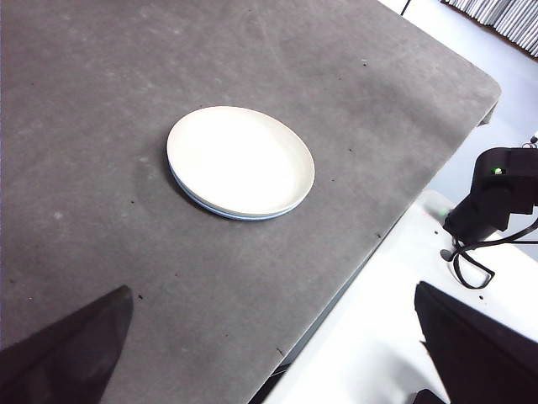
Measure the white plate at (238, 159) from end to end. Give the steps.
True span ≈ 20.2 cm
Opposite edges: (168, 137), (311, 185)
Span in the image = √((311 − 168)² + (185 − 137)²) = 151 px
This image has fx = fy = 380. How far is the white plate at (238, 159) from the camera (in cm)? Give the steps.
Depth = focal length × true span ÷ span in the image = 380 × 20.2 ÷ 151 = 50.8 cm
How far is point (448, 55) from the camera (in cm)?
90.5
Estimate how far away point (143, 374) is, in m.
0.365
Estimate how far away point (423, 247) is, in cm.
54.2
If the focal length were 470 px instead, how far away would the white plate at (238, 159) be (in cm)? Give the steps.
Depth = focal length × true span ÷ span in the image = 470 × 20.2 ÷ 151 = 62.9 cm
